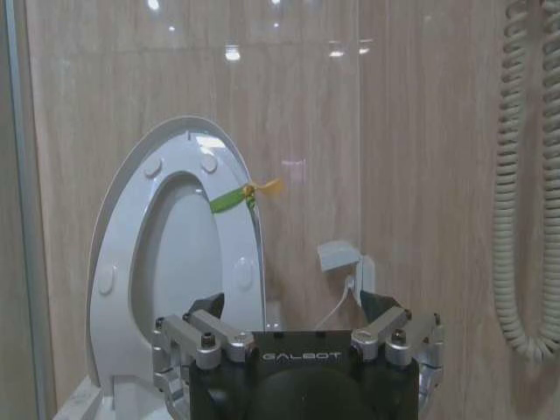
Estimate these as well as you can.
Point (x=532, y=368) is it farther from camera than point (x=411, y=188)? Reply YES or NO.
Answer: NO
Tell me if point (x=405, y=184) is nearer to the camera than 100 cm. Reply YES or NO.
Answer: YES
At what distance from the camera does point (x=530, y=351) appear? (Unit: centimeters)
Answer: about 27.5 cm
